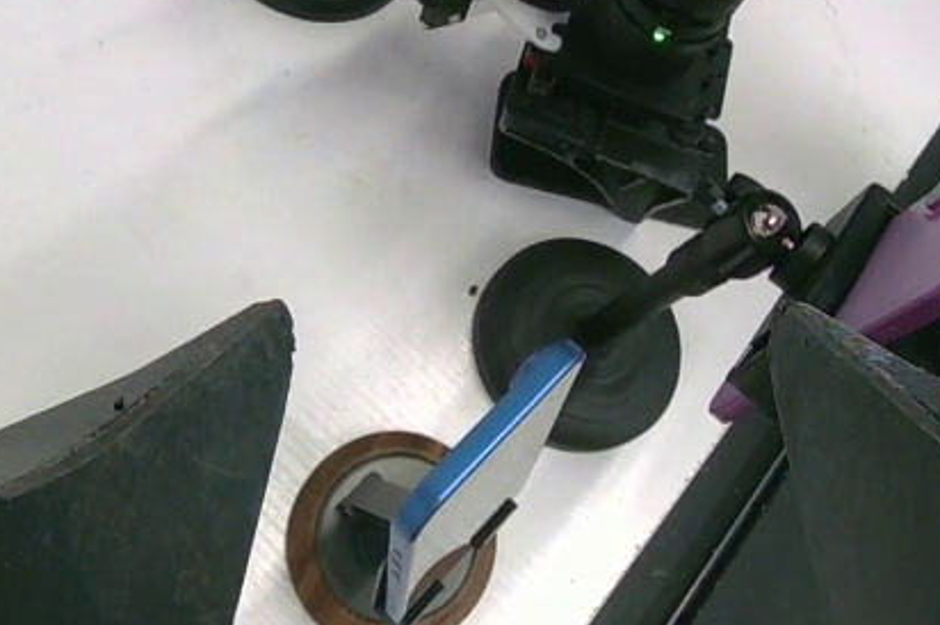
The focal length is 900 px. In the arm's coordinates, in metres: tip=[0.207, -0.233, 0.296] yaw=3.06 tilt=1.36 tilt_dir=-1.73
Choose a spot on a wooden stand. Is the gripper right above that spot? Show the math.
Wooden stand: at (331, 544)
Going straight down, the gripper lands at: (310, 526)
Gap right in the picture ≈ 0.010 m
Gap up in the picture ≈ -0.007 m
Picture right, in the arm's axes = (cos(yaw), sin(yaw)) = (cos(3.06), sin(3.06)) = (-0.997, 0.082)
Picture up, in the arm's axes = (-sin(yaw), cos(yaw)) = (-0.082, -0.997)
Move = gap right × picture right + gap up × picture up = 0.010 × (-0.997, 0.082) + (-0.007) × (-0.082, -0.997) = (-0.009, 0.008) m
New position = tip + move = (0.207, -0.233) + (-0.009, 0.008) = (0.198, -0.225) m
Length of the move = √((-0.009)² + 0.008²) = 0.012 m
Lined up (within 0.02 m)? 0.012 < 0.02, so yes
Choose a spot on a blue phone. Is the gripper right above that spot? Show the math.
Blue phone: at (491, 466)
Going straight down, the gripper lands at: (310, 526)
Gap right in the picture ≈ 0.024 m
Gap up in the picture ≈ -0.005 m, ignoring height (the point only appears above the landing spot because of the viewpoint)
Picture right, in the arm's axes = (cos(yaw), sin(yaw)) = (cos(3.06), sin(3.06)) = (-0.997, 0.082)
Picture up, in the arm's axes = (-sin(yaw), cos(yaw)) = (-0.082, -0.997)
Move = gap right × picture right + gap up × picture up = 0.024 × (-0.997, 0.082) + (-0.005) × (-0.082, -0.997) = (-0.024, 0.007) m
New position = tip + move = (0.207, -0.233) + (-0.024, 0.007) = (0.183, -0.226) m
Length of the move = √((-0.024)² + 0.007²) = 0.025 m
Lined up (within 0.02 m)? 0.025 ≥ 0.02, so no
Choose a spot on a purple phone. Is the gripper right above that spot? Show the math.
Purple phone: at (932, 265)
Going straight down, the gripper lands at: (310, 526)
Gap right in the picture ≈ 0.136 m
Gap up in the picture ≈ 0.048 m
Picture right, in the arm's axes = (cos(yaw), sin(yaw)) = (cos(3.06), sin(3.06)) = (-0.997, 0.082)
Picture up, in the arm's axes = (-sin(yaw), cos(yaw)) = (-0.082, -0.997)
Move = gap right × picture right + gap up × picture up = 0.136 × (-0.997, 0.082) + 0.048 × (-0.082, -0.997) = (-0.140, -0.037) m
New position = tip + move = (0.207, -0.233) + (-0.140, -0.037) = (0.067, -0.270) m
Length of the move = √((-0.140)² + (-0.037)²) = 0.145 m
Lined up (within 0.02 m)? 0.145 ≥ 0.02, so no
